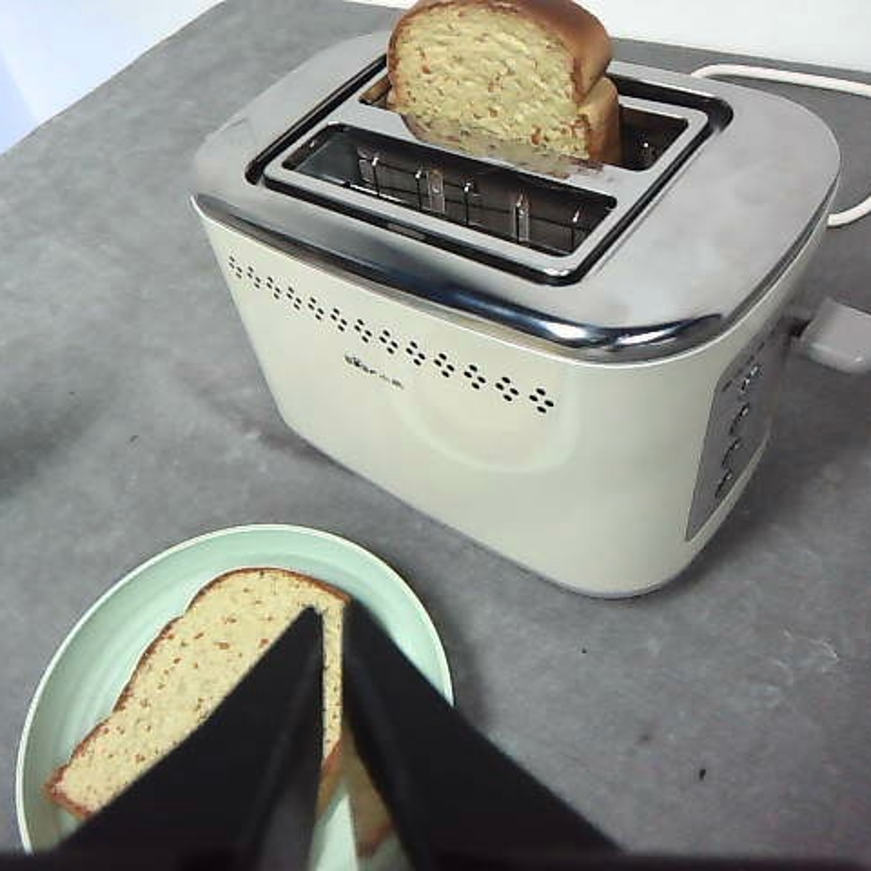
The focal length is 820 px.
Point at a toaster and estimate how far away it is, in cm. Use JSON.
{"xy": [514, 401], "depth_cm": 30.0}
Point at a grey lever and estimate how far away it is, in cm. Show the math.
Pixel: (844, 334)
Edges: (830, 367), (859, 310)
Apparent span = sqrt((859 - 830)**2 + (367 - 310)**2) = 64 px
Physical span ~ 2.5 cm
Distance = focal length * physical span / apparent span = 820 * 2.5 / 64 = 32.0 cm
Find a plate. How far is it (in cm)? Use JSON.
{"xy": [98, 655], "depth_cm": 41.7}
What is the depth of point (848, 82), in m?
0.603
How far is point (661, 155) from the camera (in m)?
0.317
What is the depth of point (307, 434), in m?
0.464
